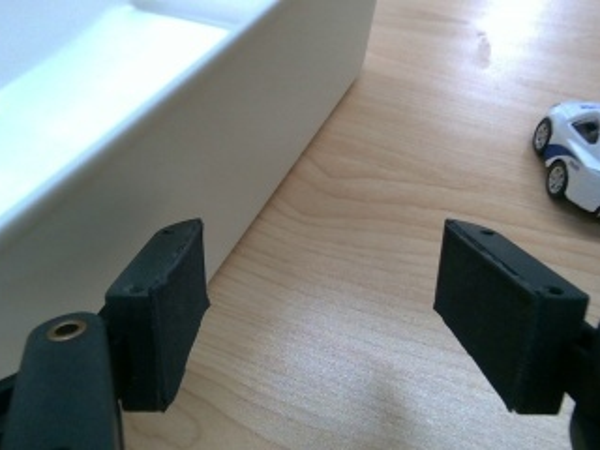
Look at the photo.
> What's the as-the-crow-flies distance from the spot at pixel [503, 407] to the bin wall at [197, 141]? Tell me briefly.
They're about 4.9 in apart.
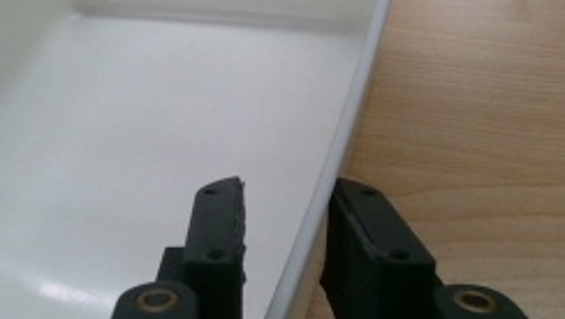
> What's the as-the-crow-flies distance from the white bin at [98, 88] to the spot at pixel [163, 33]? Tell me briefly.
They're about 1.9 in apart.
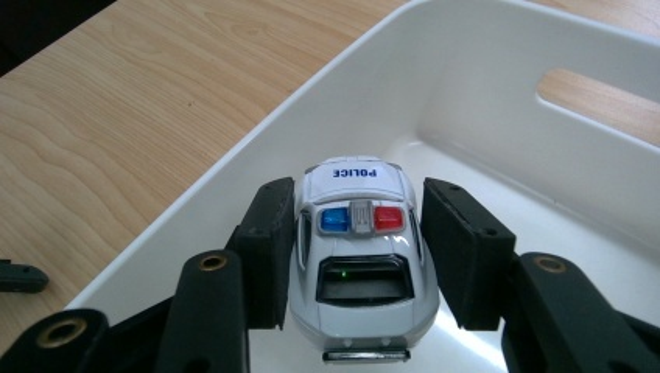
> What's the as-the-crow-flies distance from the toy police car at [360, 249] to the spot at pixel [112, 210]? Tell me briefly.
They're about 8.2 in apart.
